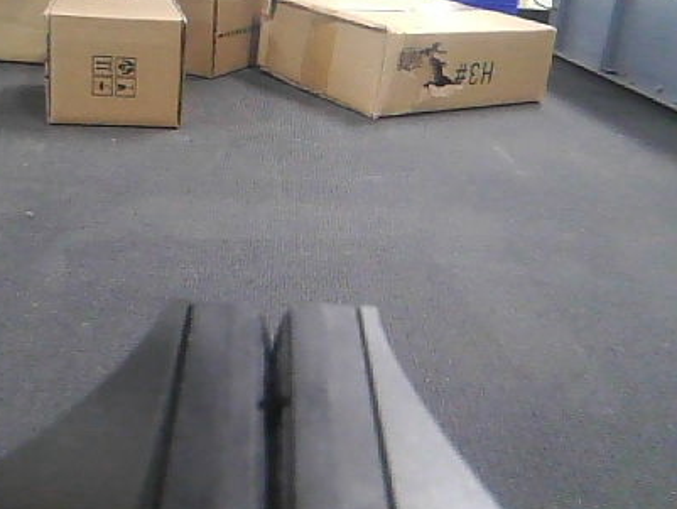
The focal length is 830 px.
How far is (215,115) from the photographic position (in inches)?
30.75

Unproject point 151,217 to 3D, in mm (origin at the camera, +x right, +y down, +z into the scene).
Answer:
(-124, -24, 546)

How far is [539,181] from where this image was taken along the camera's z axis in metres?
0.710

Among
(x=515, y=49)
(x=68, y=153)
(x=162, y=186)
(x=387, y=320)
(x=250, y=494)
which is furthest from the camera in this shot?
(x=515, y=49)

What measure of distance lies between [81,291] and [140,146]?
0.844 ft

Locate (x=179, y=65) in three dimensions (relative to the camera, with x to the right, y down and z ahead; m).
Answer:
(-0.137, -0.164, 0.706)

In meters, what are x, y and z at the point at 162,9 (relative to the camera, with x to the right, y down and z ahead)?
(-0.161, -0.225, 0.742)

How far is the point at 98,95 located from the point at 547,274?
0.400 m

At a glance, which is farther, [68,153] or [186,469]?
[68,153]

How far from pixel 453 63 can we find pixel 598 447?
56.0 centimetres

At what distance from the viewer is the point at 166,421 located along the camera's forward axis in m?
0.088

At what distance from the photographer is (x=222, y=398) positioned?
0.094 metres

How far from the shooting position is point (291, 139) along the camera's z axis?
29.13 inches

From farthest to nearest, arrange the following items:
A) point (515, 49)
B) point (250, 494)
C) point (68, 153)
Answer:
1. point (515, 49)
2. point (68, 153)
3. point (250, 494)

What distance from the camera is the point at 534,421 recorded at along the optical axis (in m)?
0.392

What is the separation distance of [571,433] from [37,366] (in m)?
0.239

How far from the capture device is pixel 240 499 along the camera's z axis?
7.9 cm

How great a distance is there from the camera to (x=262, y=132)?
29.61 inches

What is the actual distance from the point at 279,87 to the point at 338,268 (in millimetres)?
449

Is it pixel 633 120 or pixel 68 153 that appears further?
pixel 633 120

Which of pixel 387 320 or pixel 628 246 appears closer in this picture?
pixel 387 320

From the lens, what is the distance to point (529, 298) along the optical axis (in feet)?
1.658

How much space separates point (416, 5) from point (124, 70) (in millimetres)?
429
